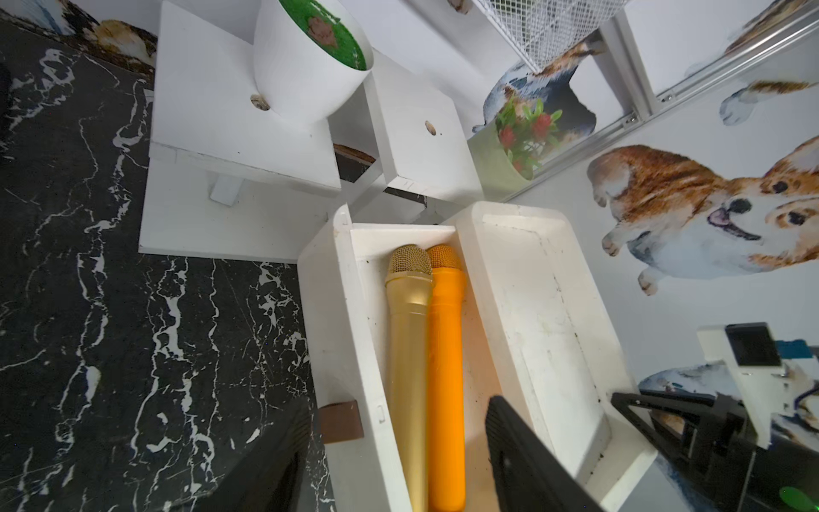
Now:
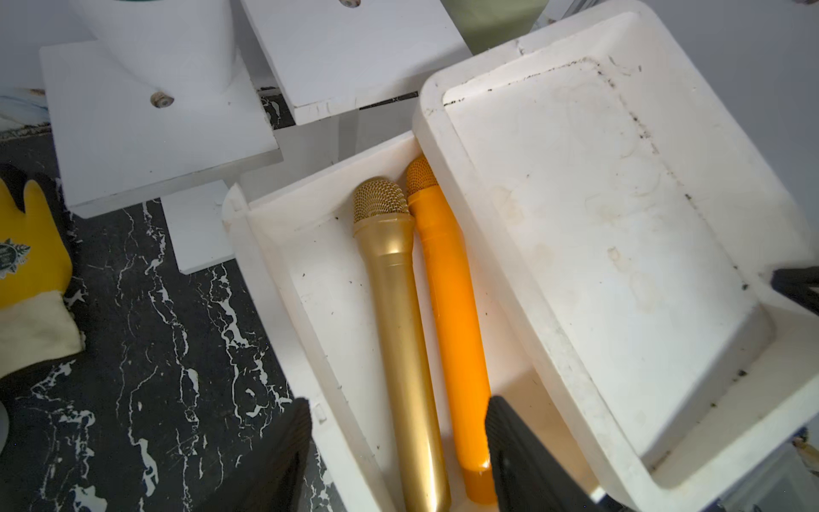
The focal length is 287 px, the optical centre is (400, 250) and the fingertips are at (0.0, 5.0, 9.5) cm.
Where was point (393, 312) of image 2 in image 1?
[410, 353]
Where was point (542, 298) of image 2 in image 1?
[525, 366]
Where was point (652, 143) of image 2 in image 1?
[561, 295]
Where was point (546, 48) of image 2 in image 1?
[528, 218]
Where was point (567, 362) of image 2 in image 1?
[537, 415]
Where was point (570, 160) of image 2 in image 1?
[530, 286]
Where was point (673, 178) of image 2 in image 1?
[570, 320]
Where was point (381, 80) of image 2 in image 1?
[443, 186]
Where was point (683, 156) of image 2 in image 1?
[576, 309]
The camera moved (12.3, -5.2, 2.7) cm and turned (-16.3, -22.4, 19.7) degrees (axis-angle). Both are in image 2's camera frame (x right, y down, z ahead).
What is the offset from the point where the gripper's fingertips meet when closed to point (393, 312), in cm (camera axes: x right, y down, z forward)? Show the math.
Match in image 1: (410, 353)
Lens distortion: small
Corrected for the turn = (410, 353) rotated by (16.3, 22.4, -19.7) degrees = (548, 244)
Shift in x = 548 - 393 = 155 px
Pixels from centre = 548 - 400 = 148 px
Depth = (focal length * move right - pixels from centre * move ahead) / shift = (287 * 12.3 - 148 * 2.7) / 155 = (3530.1 - 399.6) / 155 = 3130.5 / 155 = 20.2 cm
Right of the camera ≈ -0.5 cm
Down from the camera ≈ 4.1 cm
Offset = (right, down, depth) - fingertips = (-0.5, 4.1, 20.2) - (0.0, 5.0, 9.5) = (-0.5, -0.9, 10.7) cm
Between the fingers? no
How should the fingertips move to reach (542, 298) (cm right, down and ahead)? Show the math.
Match in image 1: (525, 366)
Lens distortion: small
Corrected for the turn = (525, 366) rotated by (16.3, 22.4, -19.7) degrees = (711, 219)
Shift in x = 711 - 542 = 169 px
Pixels from centre = 711 - 400 = 311 px
Depth = (focal length * move right - pixels from centre * move ahead) / shift = (287 * 12.3 - 311 * 2.7) / 169 = (3530.1 - 839.7) / 169 = 2690.4 / 169 = 15.9 cm
Right of the camera ≈ 7.9 cm
Down from the camera ≈ 2.5 cm
Offset = (right, down, depth) - fingertips = (7.9, 2.5, 15.9) - (0.0, 5.0, 9.5) = (7.9, -2.5, 6.4) cm
Between the fingers? no
